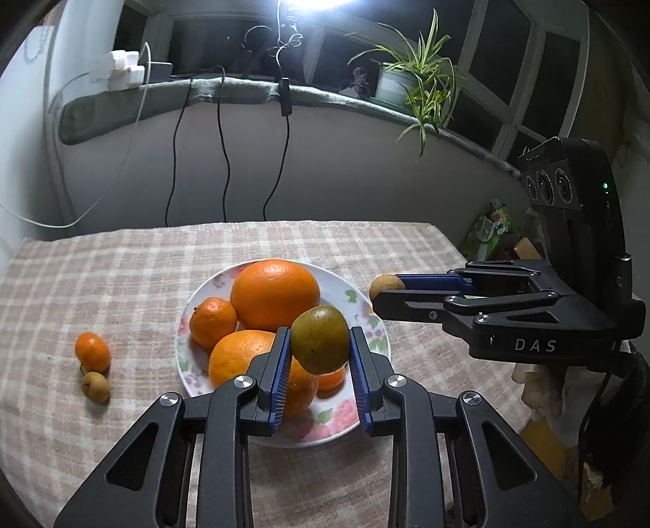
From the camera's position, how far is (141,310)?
20.3 cm

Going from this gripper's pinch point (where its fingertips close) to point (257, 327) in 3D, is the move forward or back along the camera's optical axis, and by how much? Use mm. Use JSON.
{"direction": "forward", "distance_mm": 57}

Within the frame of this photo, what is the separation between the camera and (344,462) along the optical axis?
149mm

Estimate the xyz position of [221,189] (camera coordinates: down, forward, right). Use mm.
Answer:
(-150, 426, -185)

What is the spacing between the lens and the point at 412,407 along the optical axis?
6.5 cm

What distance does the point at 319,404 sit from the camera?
0.175 meters

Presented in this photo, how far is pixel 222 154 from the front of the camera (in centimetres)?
38.2

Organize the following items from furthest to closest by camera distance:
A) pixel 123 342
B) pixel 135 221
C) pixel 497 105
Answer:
pixel 497 105
pixel 135 221
pixel 123 342

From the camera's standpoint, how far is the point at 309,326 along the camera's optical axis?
0.111 m

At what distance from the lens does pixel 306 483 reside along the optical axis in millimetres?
132

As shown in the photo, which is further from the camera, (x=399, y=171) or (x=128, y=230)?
(x=399, y=171)

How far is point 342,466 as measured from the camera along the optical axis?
0.482ft

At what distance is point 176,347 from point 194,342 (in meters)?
0.017

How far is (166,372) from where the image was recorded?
17.0 centimetres

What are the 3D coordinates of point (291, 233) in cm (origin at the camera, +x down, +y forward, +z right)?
(-5.1, 35.3, -4.1)

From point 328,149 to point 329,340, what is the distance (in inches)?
16.55

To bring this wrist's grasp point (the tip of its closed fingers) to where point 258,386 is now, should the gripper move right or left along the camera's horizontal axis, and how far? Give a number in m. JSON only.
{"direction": "left", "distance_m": 0.021}

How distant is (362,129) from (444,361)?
0.422 meters

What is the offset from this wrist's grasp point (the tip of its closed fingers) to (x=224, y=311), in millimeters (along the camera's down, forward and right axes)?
(-5, 40, -69)

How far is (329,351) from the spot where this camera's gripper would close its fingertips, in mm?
23

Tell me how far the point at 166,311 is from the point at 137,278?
0.216 ft

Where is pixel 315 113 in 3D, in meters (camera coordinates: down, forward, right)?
(-0.277, 0.382, -0.009)

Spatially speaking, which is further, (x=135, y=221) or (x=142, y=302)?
(x=135, y=221)

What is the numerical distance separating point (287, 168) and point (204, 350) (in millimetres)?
371

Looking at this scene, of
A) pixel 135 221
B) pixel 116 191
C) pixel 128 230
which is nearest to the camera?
pixel 128 230

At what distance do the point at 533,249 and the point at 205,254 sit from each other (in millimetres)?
856

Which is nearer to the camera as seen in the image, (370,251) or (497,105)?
(370,251)
